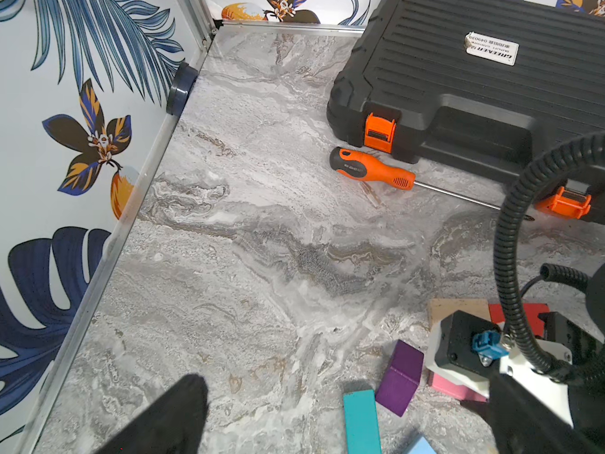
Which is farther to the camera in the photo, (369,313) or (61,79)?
(61,79)

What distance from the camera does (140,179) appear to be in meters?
0.49

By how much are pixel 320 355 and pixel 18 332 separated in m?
0.31

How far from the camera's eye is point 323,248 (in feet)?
1.18

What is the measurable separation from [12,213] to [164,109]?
0.855 ft

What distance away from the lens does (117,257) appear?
1.312 ft

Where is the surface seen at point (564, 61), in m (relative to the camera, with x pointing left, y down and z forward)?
(-0.321, -0.191, 0.325)

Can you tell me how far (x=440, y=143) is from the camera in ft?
1.11

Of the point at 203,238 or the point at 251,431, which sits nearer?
the point at 251,431

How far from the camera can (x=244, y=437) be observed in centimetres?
29.8

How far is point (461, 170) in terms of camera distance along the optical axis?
372 millimetres

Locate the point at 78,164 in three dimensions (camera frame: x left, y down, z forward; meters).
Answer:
(0.259, -0.070, 0.401)

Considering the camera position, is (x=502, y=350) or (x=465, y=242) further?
(x=465, y=242)

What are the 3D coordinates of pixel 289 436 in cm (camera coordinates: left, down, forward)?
(1.0, 18.2, 29.2)

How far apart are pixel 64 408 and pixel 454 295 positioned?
0.40 metres

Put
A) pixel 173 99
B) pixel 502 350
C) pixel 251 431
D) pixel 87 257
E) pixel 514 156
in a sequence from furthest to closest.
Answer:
pixel 173 99 → pixel 87 257 → pixel 514 156 → pixel 251 431 → pixel 502 350

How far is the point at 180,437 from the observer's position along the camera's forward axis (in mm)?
91

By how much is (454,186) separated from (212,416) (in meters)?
0.36

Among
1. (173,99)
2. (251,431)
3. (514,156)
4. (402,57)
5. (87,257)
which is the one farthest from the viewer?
(173,99)

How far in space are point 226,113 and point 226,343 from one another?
1.010ft

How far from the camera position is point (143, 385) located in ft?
1.09

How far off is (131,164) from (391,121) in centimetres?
37.3

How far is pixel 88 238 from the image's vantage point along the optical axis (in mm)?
425
